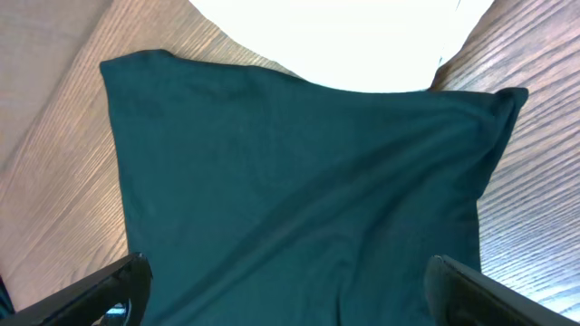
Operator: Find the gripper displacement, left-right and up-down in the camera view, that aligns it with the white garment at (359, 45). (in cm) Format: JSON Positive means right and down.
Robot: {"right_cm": 5.0, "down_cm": -6.0}
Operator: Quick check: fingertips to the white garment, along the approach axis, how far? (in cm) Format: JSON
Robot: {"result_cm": 15.3}
